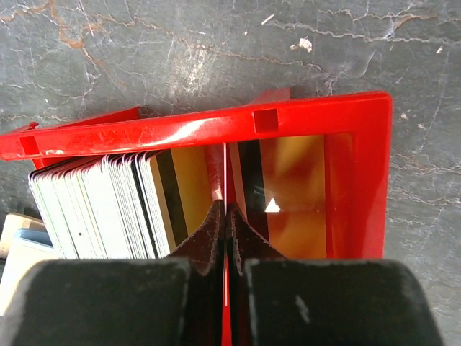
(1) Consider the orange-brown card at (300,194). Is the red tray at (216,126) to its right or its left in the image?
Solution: left
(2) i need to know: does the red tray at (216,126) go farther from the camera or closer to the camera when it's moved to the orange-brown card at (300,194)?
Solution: farther
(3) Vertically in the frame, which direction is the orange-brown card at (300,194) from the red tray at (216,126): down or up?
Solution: down
